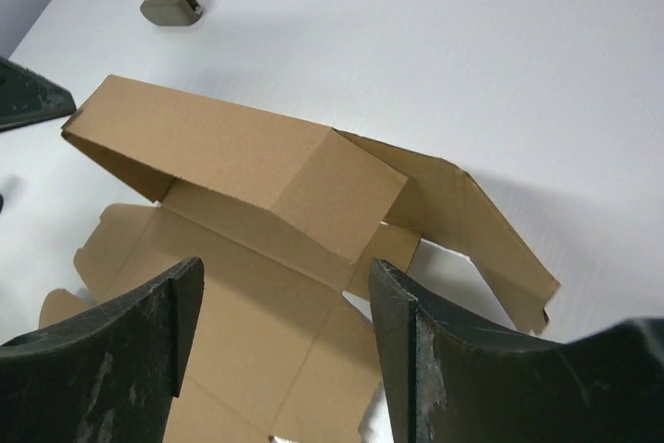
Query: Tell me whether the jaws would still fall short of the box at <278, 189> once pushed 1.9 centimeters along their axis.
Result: yep
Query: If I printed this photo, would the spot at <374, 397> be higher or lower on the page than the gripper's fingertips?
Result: lower
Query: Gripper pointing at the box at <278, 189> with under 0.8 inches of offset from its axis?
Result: yep
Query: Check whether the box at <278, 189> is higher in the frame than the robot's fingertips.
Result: yep
